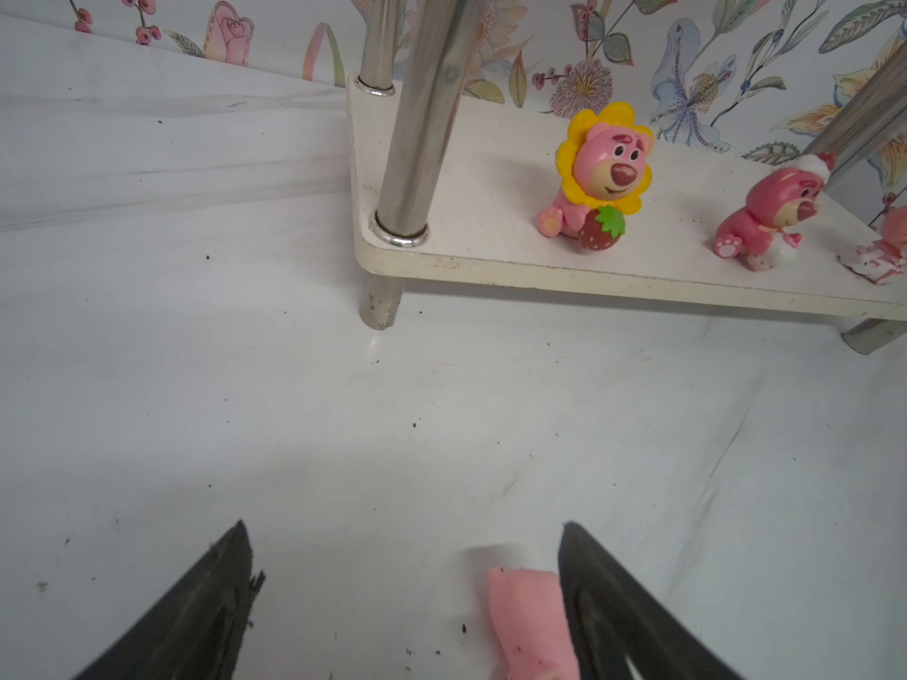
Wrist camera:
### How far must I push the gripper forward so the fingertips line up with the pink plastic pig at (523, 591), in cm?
2.6 centimeters

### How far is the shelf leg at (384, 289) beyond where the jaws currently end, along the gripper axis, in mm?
137 millimeters

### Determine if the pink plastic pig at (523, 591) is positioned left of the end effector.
no

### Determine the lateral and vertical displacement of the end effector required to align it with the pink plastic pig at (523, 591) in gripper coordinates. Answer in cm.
right: 4.5 centimeters and down: 6.0 centimeters

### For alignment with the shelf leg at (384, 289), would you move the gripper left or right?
left

